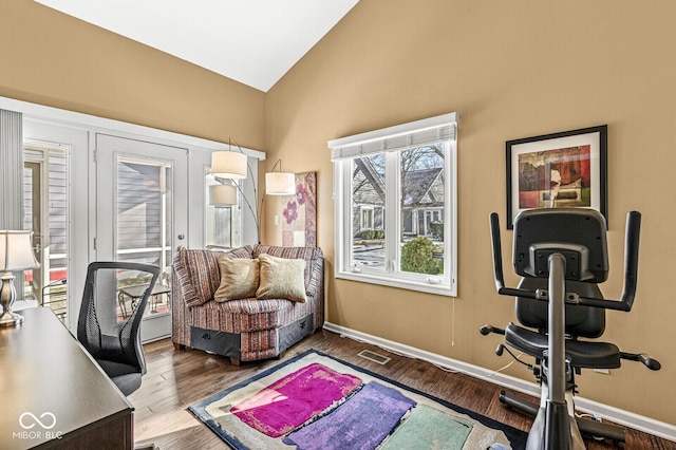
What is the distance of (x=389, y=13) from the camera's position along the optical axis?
308cm

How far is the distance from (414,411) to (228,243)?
2.81 m

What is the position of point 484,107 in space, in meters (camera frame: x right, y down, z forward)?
(1.14, -0.92, 2.54)

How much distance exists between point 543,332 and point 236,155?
9.04 feet

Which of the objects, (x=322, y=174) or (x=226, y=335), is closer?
(x=226, y=335)

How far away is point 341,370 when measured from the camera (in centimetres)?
265

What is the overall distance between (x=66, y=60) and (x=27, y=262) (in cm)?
194

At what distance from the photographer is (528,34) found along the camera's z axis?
7.67ft

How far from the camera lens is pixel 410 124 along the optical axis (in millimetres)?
2877

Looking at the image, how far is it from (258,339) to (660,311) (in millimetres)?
2766

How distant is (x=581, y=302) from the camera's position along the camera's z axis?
52.9 inches

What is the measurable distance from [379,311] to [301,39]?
303 cm

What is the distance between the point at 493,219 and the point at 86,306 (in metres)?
2.23

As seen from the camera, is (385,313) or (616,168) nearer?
(616,168)

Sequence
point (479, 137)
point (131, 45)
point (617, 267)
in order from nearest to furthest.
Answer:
point (617, 267)
point (479, 137)
point (131, 45)

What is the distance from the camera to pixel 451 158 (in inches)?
109

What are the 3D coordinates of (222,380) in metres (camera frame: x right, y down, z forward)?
(-0.89, 1.20, 2.49)

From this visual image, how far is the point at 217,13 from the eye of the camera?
3.03m

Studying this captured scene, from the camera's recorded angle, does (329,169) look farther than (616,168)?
Yes

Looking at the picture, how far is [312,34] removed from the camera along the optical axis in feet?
11.7

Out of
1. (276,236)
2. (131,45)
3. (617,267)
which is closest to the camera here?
(617,267)

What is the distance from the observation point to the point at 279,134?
414 cm

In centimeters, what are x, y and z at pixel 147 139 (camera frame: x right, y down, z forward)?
(-189, -84, 322)
